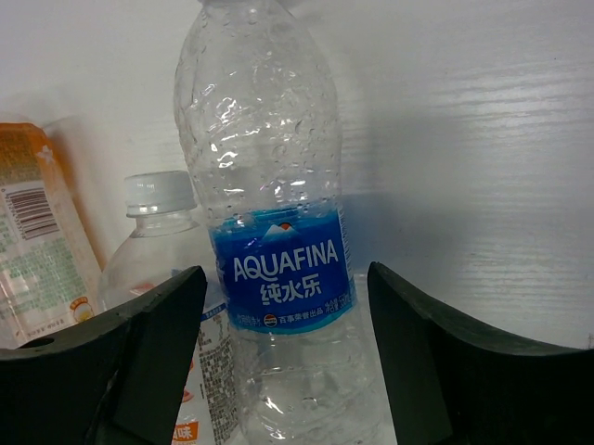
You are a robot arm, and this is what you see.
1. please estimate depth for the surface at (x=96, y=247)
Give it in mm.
242 millimeters.
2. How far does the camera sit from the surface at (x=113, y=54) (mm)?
206 millimeters.
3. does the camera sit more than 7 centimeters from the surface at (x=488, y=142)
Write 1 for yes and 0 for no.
1
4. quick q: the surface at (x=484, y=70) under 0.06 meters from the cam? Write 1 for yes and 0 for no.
0
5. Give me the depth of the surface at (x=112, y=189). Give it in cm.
22.7 centimeters.
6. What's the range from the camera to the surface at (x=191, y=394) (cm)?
15.7 centimeters.
